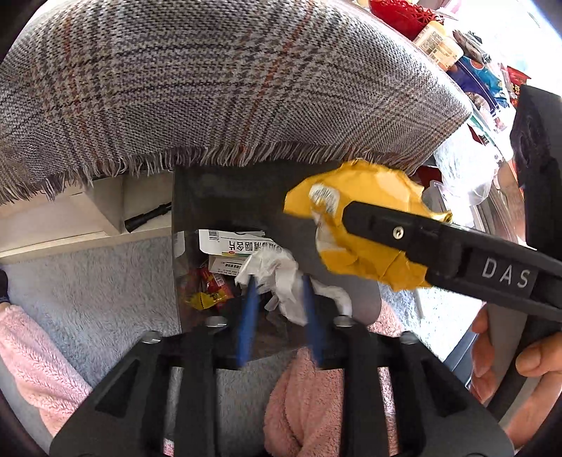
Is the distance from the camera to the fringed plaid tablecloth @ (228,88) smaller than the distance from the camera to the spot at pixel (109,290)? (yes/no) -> Yes
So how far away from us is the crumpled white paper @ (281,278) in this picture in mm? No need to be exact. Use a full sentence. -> From the lens, the crumpled white paper @ (281,278) is about 129 mm away.
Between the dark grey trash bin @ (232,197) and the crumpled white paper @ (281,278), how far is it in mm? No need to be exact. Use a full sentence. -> Going straight from the crumpled white paper @ (281,278) to the dark grey trash bin @ (232,197) covers 89 mm.
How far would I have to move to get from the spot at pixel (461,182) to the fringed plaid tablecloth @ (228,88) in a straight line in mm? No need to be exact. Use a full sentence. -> distance from the spot at pixel (461,182) to the fringed plaid tablecloth @ (228,88) is roughly 421 mm
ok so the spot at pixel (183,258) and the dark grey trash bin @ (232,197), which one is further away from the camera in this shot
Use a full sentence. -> For the spot at pixel (183,258) versus the dark grey trash bin @ (232,197), the deeper object is the dark grey trash bin @ (232,197).
